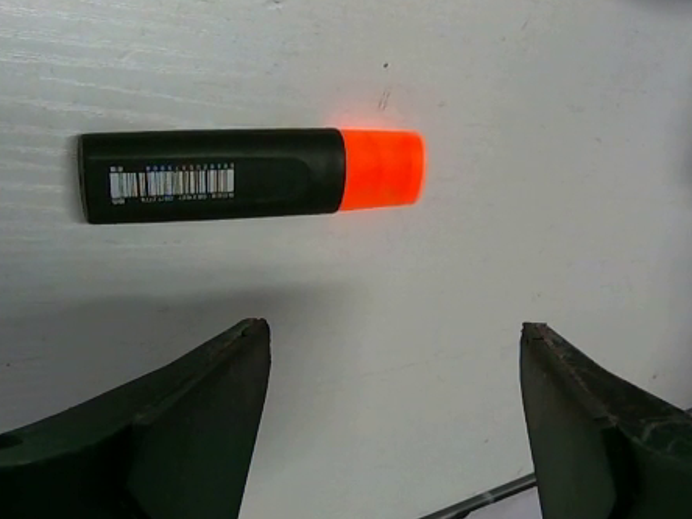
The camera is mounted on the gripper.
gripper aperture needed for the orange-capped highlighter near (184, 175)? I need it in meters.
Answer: around 0.026 m
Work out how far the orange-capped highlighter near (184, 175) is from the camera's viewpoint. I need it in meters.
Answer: around 0.166 m
